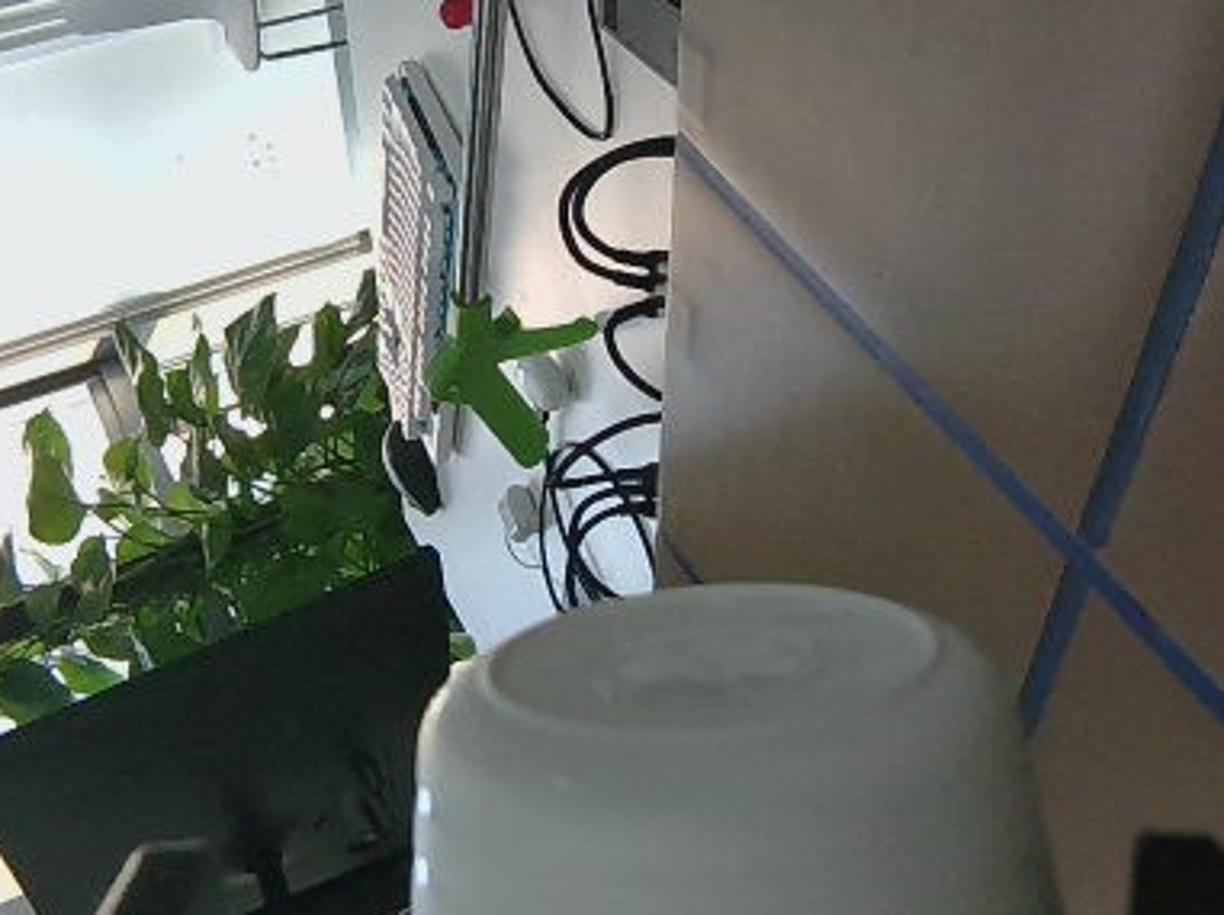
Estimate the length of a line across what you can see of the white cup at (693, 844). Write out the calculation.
Real size ≈ 5.8 cm
Endpoints: (416, 844), (1042, 844)
Size in the image = 1042 - 416 = 626 px
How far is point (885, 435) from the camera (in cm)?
52.4
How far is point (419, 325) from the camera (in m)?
1.25
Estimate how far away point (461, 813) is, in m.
0.13
